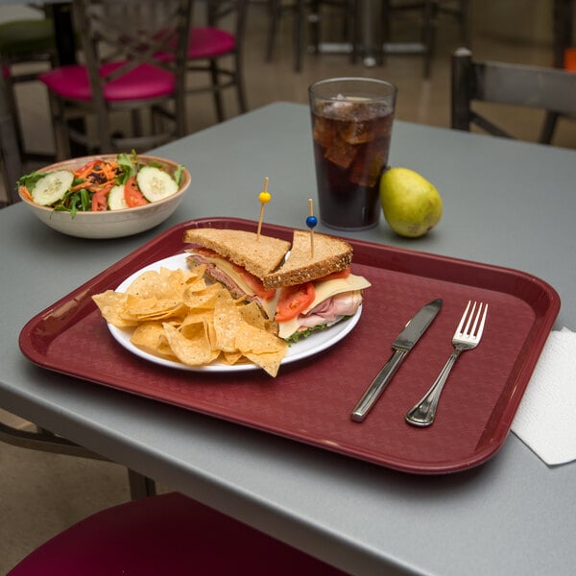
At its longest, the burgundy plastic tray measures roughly 42 centimeters.
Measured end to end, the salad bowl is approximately 16 centimeters.
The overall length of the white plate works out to 20 centimeters.
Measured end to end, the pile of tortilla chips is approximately 17 centimeters.
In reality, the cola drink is 8 centimeters wide.
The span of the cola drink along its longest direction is 16 centimeters.
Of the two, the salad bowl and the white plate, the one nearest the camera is the white plate.
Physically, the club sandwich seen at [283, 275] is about 16 centimeters in length.
